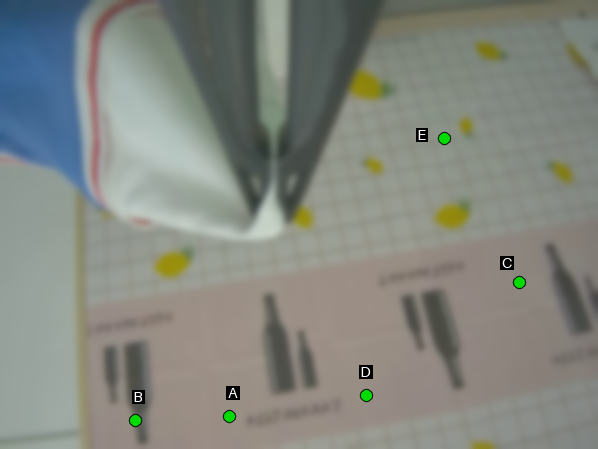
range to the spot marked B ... 20.9 inches
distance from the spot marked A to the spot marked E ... 28.8 inches
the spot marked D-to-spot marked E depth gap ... 6.1 inches
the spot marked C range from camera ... 23.9 inches
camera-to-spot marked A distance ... 21.1 inches
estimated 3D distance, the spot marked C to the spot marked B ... 31.1 inches
